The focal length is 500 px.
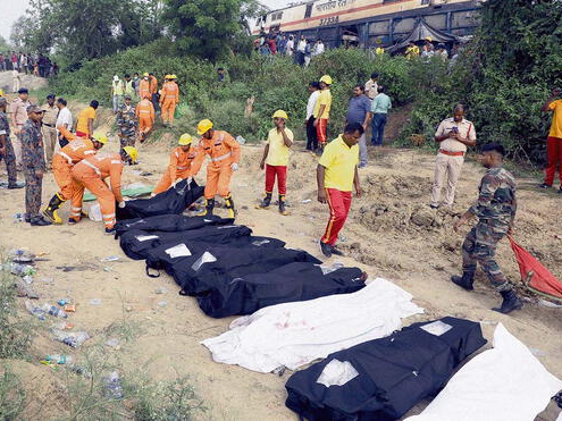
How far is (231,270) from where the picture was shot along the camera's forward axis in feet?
16.2

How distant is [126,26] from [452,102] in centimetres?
1916

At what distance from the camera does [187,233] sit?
6.12 m

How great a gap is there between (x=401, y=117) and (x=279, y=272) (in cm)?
972

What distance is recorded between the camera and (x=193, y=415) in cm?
311

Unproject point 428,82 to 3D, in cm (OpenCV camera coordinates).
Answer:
(398, -346, 1343)

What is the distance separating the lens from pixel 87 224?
716cm

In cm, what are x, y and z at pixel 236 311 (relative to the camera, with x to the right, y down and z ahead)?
(-40, 91, 449)

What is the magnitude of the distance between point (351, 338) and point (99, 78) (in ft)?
64.0

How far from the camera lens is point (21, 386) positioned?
2764mm

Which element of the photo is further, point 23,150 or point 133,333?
point 23,150

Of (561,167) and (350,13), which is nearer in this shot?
(561,167)

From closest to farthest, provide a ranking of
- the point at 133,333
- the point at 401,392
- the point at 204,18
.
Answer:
the point at 401,392
the point at 133,333
the point at 204,18

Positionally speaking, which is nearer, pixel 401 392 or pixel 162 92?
pixel 401 392

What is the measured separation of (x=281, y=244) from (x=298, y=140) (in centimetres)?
715

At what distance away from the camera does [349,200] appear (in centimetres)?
616

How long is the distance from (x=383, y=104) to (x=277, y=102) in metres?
4.01

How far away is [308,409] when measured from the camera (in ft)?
10.5

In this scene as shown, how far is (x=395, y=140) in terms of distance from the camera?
40.0 feet

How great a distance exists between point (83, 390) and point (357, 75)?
543 inches

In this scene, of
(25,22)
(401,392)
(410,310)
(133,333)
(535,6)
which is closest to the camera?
(401,392)

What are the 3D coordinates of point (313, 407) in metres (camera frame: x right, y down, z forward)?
(0.21, 1.24, 3.15)

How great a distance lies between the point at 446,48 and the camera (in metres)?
16.9
